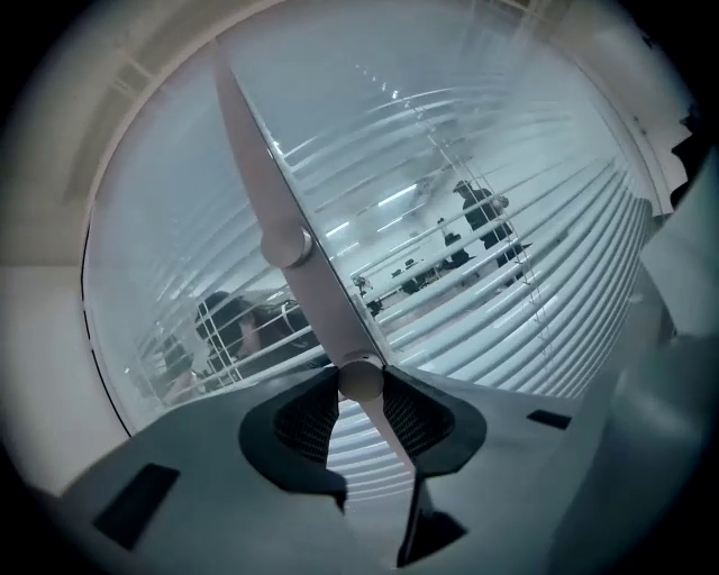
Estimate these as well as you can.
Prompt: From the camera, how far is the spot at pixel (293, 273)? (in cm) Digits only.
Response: 11.3

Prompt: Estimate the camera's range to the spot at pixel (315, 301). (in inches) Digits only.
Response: 4.5

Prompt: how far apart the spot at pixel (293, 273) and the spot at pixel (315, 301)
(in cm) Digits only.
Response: 2.5

